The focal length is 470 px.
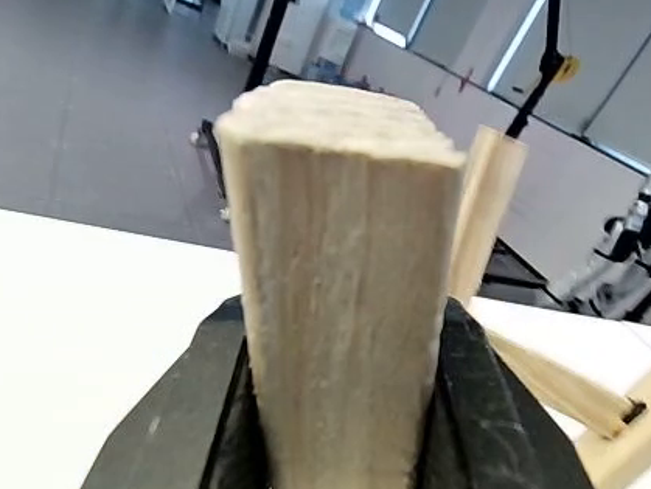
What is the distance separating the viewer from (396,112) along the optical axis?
0.067 metres

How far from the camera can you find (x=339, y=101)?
6.9 cm

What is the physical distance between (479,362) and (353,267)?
0.024 meters

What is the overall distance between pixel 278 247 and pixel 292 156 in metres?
0.011

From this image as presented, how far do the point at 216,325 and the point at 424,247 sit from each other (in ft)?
0.118

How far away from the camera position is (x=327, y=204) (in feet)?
0.177

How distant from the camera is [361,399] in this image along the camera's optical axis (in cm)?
6.2

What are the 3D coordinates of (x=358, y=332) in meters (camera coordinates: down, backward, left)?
(0.011, -0.058, -0.004)

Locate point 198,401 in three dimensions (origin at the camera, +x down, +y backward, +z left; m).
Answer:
(0.021, -0.062, 0.017)

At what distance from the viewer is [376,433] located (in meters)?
0.064

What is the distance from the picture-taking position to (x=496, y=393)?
0.059 m

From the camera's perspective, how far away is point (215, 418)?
0.198ft

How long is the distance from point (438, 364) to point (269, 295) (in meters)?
0.026

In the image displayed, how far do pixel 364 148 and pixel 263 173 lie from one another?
0.012 m

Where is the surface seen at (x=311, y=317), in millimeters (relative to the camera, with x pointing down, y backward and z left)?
(9, -58, 2)

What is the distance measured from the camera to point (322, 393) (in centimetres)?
6.3

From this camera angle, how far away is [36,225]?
0.409m
